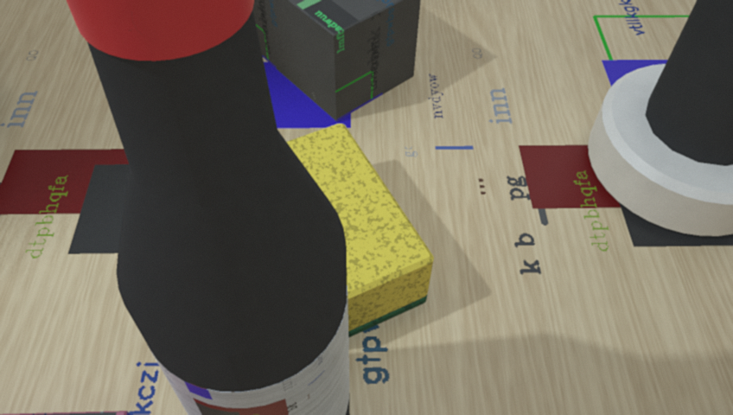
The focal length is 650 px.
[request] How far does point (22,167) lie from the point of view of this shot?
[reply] 36.8 centimeters
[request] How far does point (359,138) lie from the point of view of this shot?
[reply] 38.5 centimeters
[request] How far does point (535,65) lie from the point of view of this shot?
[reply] 42.7 centimeters
